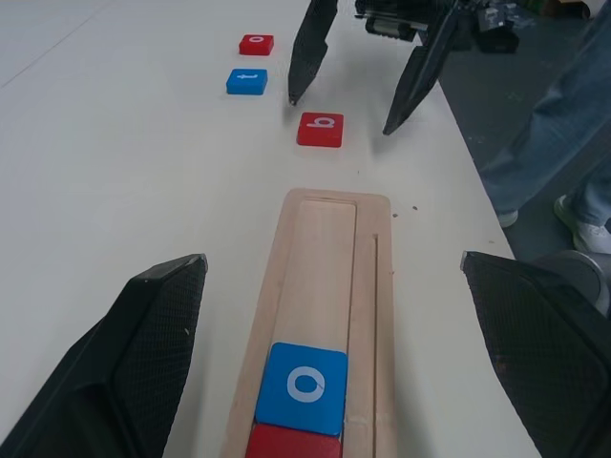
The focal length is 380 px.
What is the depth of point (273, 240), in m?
0.19
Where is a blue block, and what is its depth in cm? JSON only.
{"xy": [302, 395], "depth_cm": 12.5}
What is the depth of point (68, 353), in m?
0.06
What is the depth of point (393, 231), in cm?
19.4
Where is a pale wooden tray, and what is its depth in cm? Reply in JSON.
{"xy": [326, 298], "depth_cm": 16.1}
